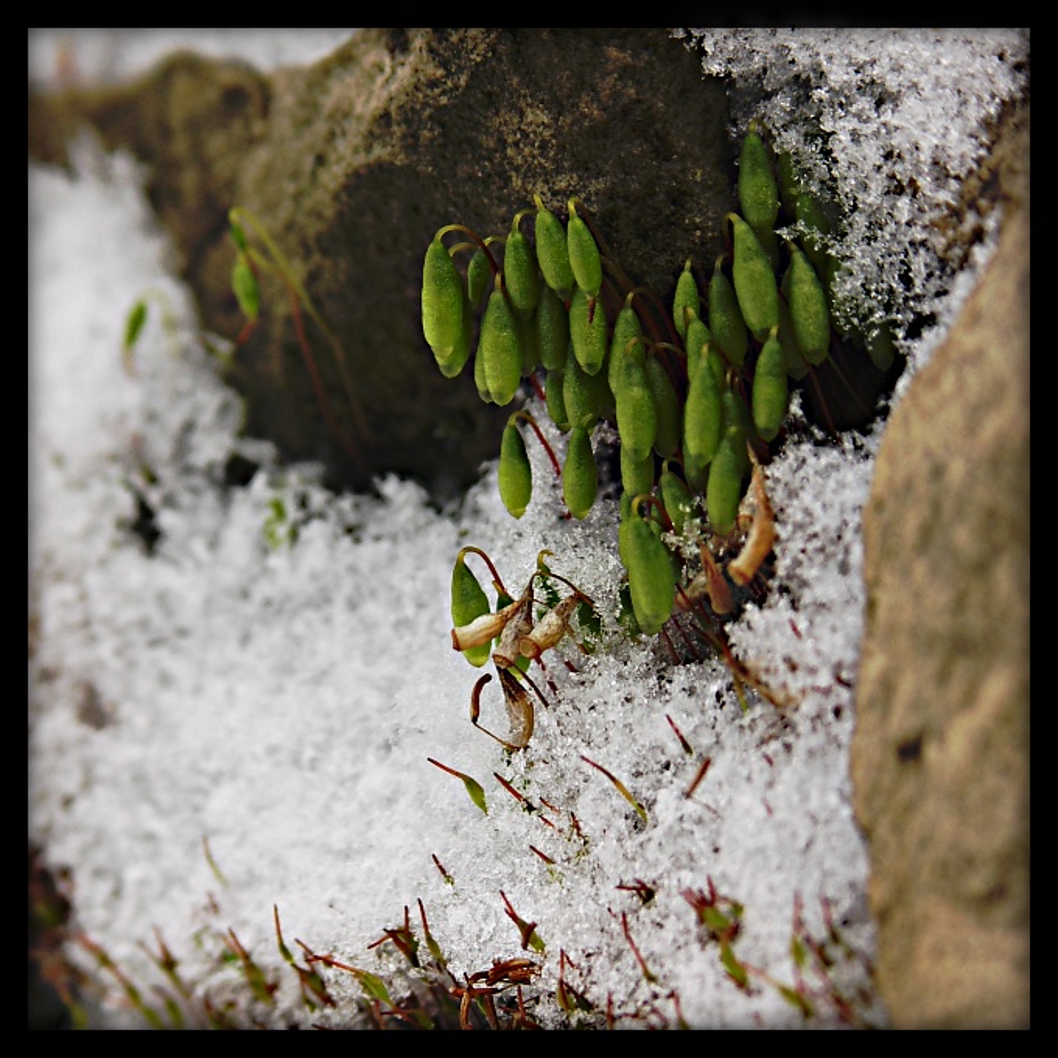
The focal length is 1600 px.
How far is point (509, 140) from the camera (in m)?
0.056
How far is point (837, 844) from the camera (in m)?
0.048
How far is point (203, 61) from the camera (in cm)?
6.8
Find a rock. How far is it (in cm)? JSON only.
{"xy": [951, 658], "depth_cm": 4.5}
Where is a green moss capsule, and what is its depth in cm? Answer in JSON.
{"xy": [649, 574], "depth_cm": 5.2}
